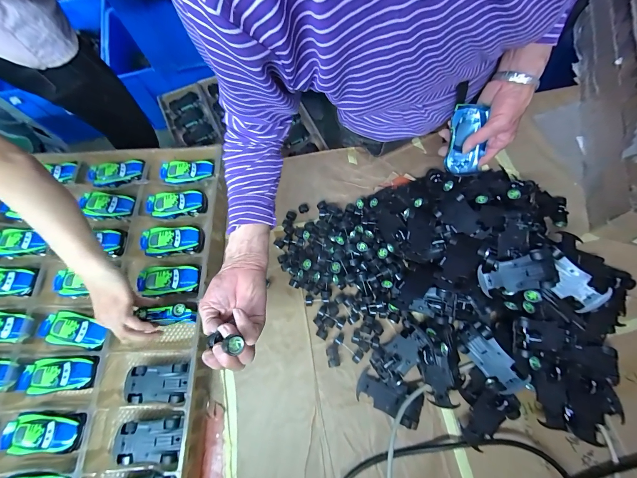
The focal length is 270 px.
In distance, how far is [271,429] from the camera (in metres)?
0.442

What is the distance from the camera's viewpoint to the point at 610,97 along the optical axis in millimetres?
577

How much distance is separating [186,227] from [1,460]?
1.481 ft

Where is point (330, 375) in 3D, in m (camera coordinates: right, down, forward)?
(0.021, 0.236, 0.464)

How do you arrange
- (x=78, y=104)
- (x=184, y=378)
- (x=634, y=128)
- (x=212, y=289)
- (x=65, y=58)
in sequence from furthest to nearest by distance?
(x=78, y=104) → (x=65, y=58) → (x=634, y=128) → (x=184, y=378) → (x=212, y=289)

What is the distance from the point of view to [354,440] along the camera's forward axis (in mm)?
433

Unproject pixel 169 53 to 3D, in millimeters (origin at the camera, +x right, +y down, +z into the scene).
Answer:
(-626, -779, 1130)

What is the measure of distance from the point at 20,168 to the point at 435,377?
714 mm

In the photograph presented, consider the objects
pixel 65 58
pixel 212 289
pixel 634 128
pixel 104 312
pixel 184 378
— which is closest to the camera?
pixel 212 289

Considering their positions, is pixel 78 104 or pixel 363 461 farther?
pixel 78 104

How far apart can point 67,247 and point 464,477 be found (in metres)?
0.687

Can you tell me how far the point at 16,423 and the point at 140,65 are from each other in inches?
66.38

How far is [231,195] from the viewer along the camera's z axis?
1.308 ft

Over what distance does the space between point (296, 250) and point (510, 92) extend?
1.365ft

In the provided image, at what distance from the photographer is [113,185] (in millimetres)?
584

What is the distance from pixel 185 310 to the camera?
44.2cm

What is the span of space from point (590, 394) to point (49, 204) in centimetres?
86.8

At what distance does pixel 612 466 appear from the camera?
395mm

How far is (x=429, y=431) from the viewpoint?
43.5cm

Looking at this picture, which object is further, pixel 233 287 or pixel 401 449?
pixel 401 449

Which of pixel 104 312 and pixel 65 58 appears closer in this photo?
pixel 104 312

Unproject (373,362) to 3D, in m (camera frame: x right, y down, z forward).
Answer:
(0.096, 0.213, 0.466)

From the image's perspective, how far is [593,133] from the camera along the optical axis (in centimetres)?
59.2
